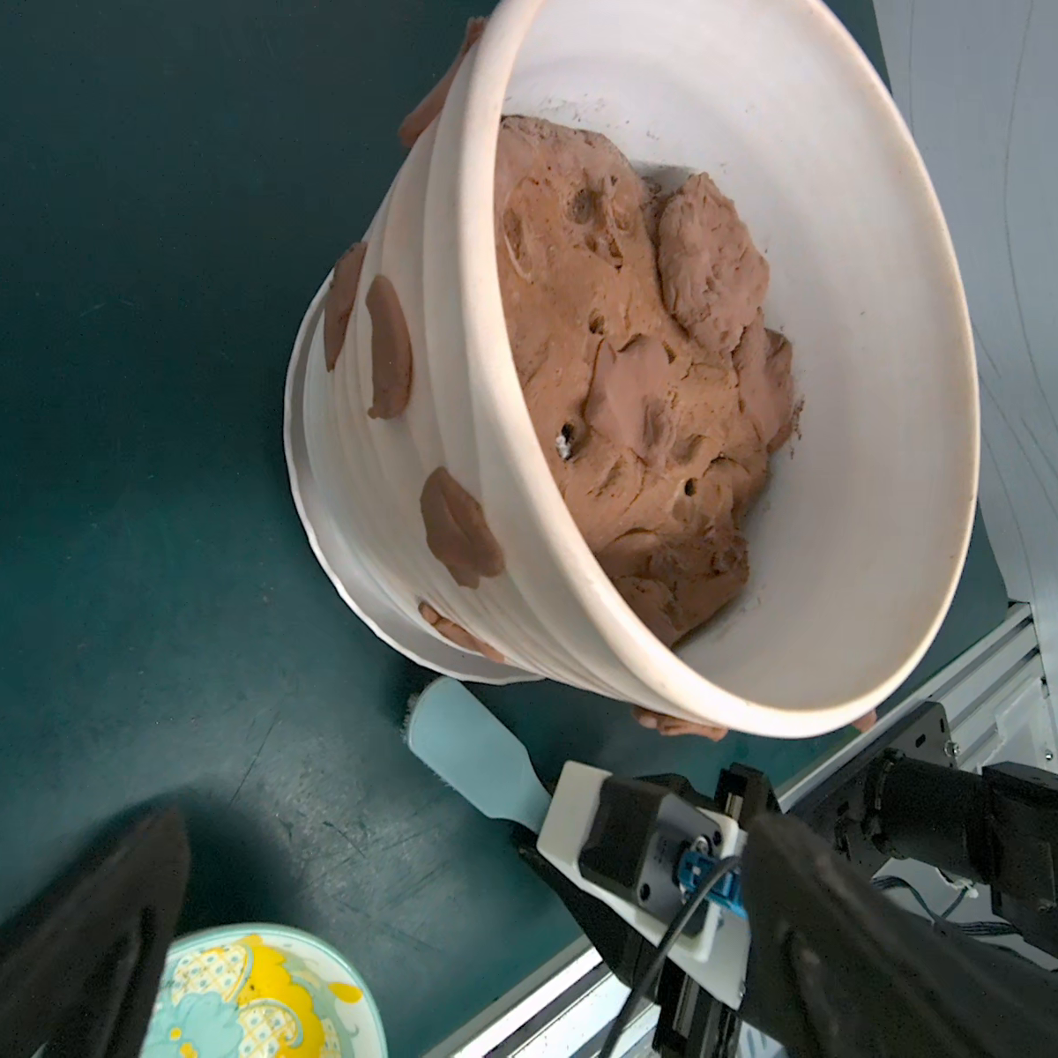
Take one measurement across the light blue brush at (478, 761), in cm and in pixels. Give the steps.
True span ≈ 3.6 cm
Opposite edges: (453, 788), (509, 730)
Span in the image = √((509 − 453)² + (788 − 730)²) = 81 px
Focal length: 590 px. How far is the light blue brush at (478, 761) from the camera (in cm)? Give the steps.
Depth = focal length × true span / span in the image = 590 × 3.6 / 81 = 26.2 cm
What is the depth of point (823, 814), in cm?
40.4
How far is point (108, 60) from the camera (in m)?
0.23
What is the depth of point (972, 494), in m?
0.19
